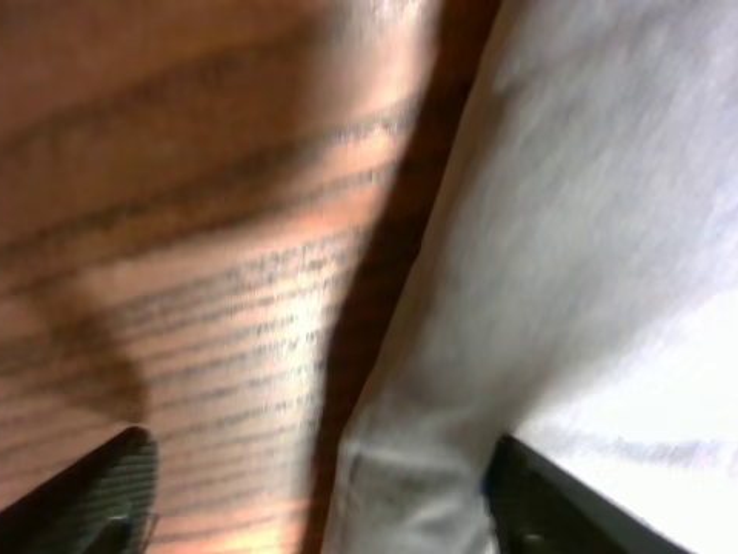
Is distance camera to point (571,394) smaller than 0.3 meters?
yes
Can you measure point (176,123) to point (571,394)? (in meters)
approximately 0.091 meters
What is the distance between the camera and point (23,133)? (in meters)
approximately 0.069 meters
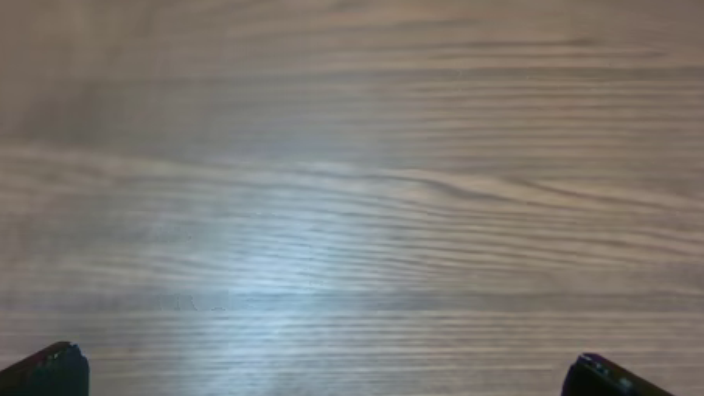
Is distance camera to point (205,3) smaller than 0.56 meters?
yes
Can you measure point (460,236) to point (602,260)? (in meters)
approximately 0.103 meters
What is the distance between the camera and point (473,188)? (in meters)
approximately 0.315 meters
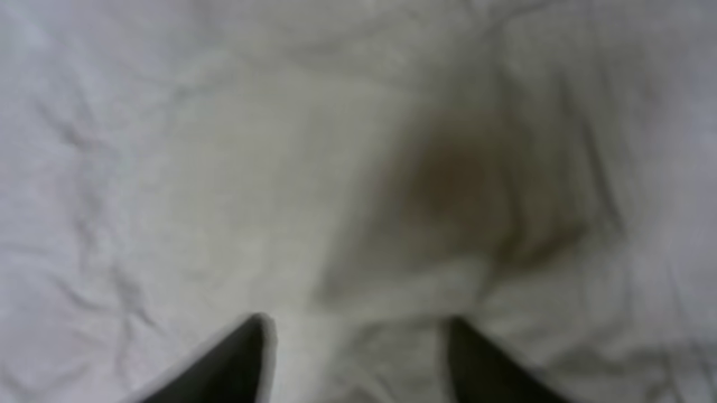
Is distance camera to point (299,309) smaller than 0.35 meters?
yes
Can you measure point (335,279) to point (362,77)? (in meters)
approximately 0.077 meters
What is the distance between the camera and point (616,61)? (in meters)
approximately 0.104 meters
